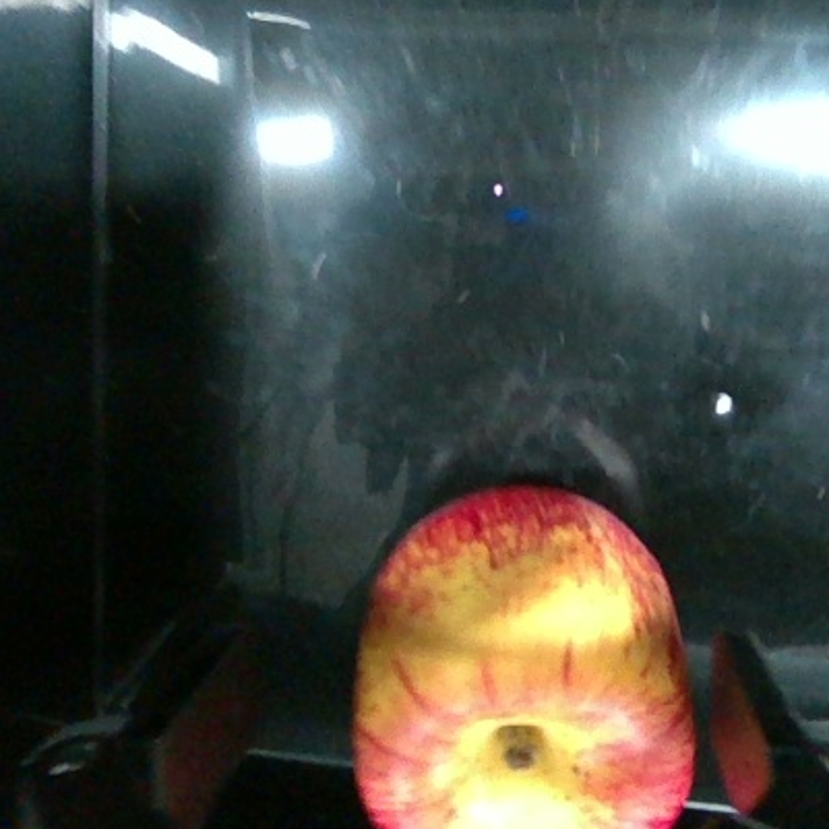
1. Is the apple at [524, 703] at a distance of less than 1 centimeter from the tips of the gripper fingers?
no
